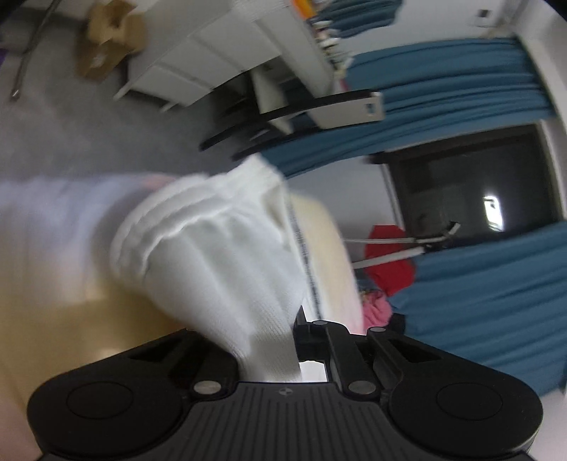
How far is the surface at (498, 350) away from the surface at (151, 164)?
257 centimeters
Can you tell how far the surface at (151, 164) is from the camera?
104 centimeters
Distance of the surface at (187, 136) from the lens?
129 centimeters
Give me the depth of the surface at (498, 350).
145 centimeters
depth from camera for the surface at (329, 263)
67 centimeters
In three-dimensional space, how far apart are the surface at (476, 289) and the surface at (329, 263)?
154 centimeters
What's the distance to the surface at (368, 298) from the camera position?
162 centimeters
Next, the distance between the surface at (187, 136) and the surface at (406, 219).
158 centimeters
